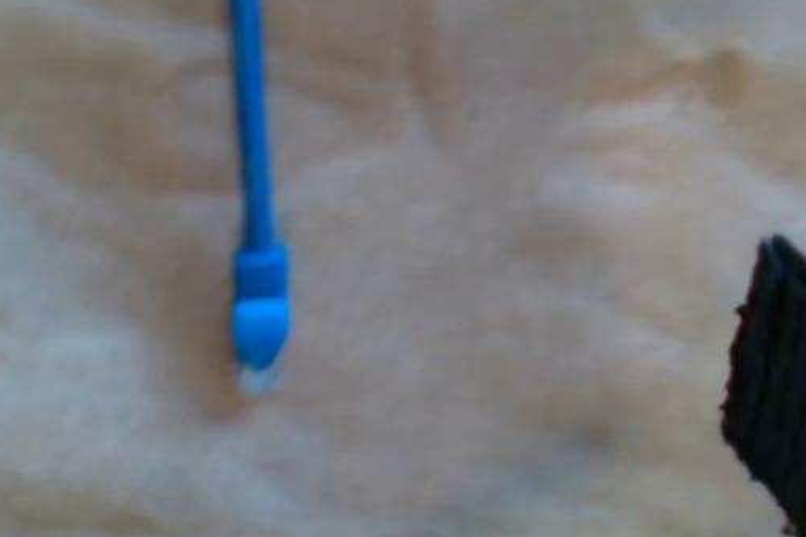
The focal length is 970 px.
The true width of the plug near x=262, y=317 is 0.014m.
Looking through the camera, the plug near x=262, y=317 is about 0.240m away.
